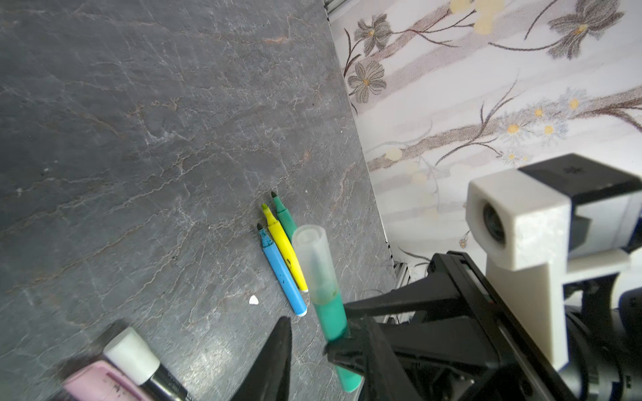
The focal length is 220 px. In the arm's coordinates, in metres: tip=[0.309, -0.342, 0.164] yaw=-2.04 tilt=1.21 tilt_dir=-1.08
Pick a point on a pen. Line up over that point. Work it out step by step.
Pen: at (332, 317)
Going straight down, the gripper lands at: (161, 318)
Gap right in the image ~ 0.019 m
Gap up in the image ~ 0.002 m
Image right, in the arm's axes = (cos(yaw), sin(yaw)) = (cos(-2.04), sin(-2.04)) = (-0.452, -0.892)
Image up, in the arm's axes = (-sin(yaw), cos(yaw)) = (0.892, -0.452)
Move = gap right * image right + gap up * image up = 0.019 * (-0.452, -0.892) + 0.002 * (0.892, -0.452) = (-0.007, -0.018) m
Goal = tip + move = (0.309, -0.342) + (-0.007, -0.018) = (0.302, -0.360) m
Distance to move = sqrt((-0.007)**2 + (-0.018)**2) = 0.019 m
Lined up already (within 0.02 m)? 0.019 < 0.02, so yes
